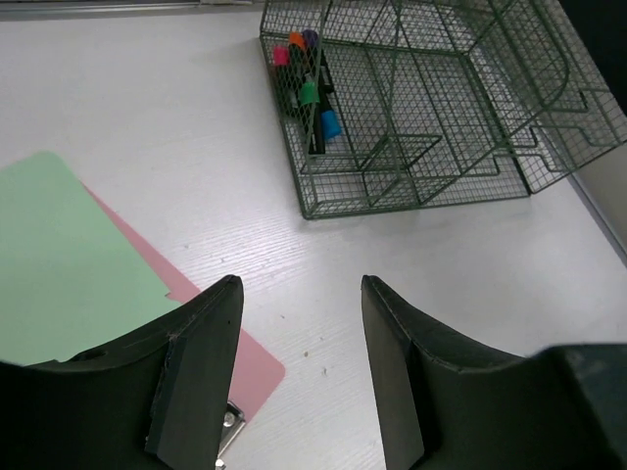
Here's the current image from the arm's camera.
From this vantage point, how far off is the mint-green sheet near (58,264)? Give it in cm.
about 36 centimetres
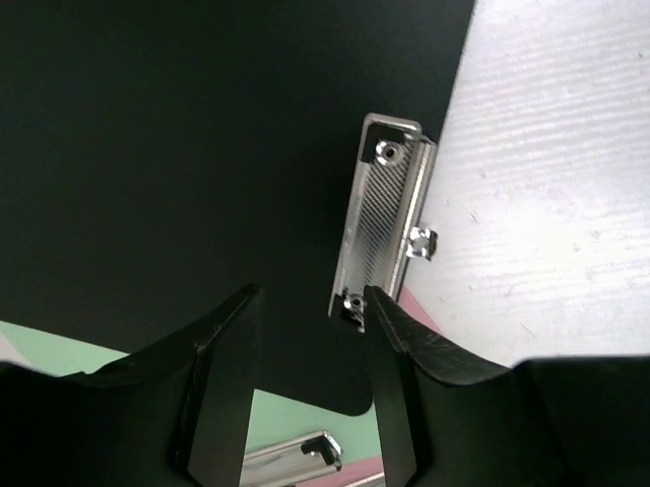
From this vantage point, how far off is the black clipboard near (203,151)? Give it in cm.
about 18 centimetres
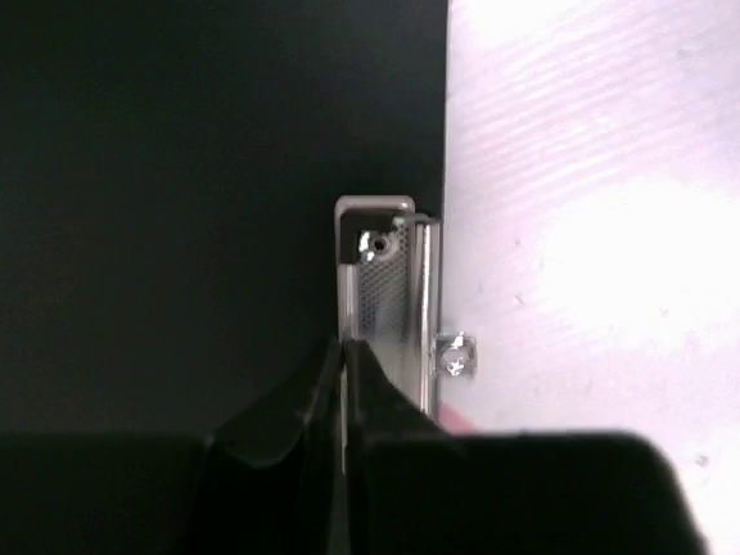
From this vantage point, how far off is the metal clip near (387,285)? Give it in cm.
about 15 centimetres
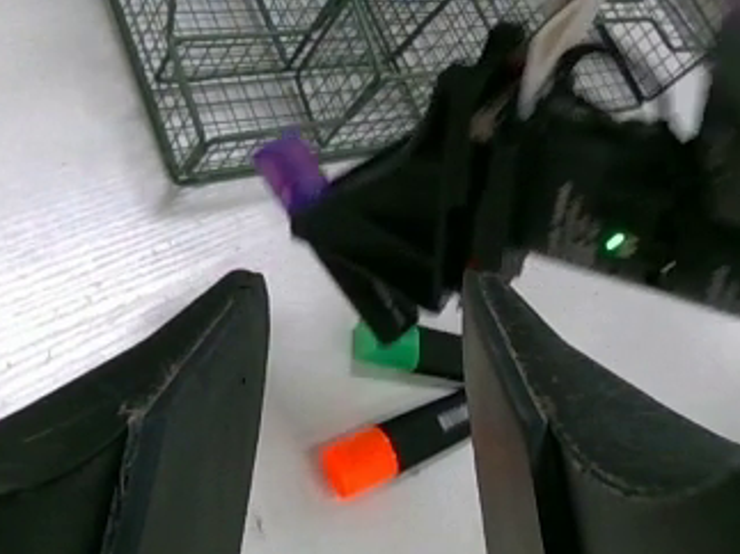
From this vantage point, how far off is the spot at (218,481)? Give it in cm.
about 11 centimetres
